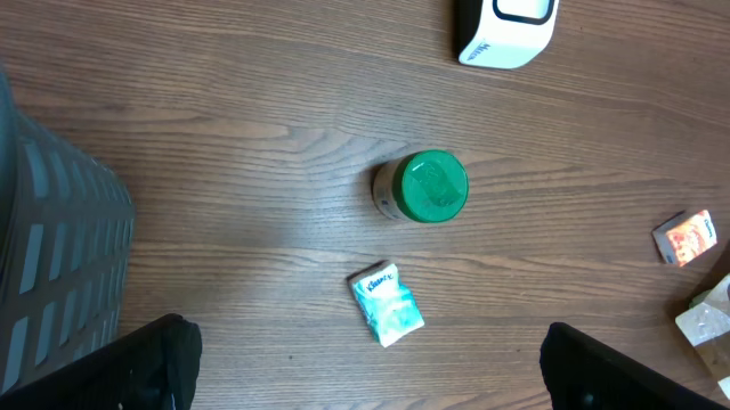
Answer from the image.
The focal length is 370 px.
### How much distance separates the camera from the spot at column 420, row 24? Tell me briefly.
41.5cm.

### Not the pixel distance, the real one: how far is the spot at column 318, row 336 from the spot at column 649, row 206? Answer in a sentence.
My estimate is 47.9cm.

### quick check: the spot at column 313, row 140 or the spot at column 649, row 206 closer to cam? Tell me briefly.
Closer: the spot at column 313, row 140

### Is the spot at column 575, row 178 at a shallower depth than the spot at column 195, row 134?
No.

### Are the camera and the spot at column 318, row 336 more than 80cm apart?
No.

